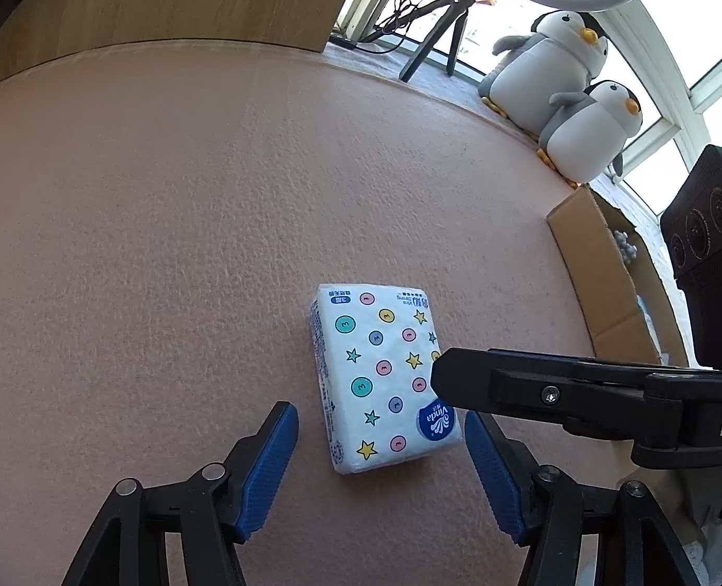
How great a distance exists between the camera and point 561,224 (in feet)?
0.964

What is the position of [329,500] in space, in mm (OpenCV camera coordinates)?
(-14, 86, 114)

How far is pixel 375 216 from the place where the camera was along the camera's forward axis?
0.204m

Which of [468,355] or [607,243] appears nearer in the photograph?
[468,355]

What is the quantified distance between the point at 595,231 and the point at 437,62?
432mm

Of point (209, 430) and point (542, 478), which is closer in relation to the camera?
point (542, 478)

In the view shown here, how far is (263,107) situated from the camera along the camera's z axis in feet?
0.733

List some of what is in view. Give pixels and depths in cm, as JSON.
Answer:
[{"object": "tissue pack", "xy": [380, 379], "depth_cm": 12.0}]

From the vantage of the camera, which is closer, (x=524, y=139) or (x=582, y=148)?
(x=582, y=148)

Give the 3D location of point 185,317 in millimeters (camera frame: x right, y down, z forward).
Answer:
(-79, 10, 129)

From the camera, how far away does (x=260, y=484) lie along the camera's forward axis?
7.6 cm

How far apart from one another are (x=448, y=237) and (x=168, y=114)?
0.234 m

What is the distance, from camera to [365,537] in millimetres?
110

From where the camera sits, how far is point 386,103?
302mm

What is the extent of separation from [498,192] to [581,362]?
0.872 ft

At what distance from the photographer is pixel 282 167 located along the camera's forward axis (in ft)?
0.642

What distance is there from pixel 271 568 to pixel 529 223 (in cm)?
34.4

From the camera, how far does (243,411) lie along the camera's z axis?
12.0 cm
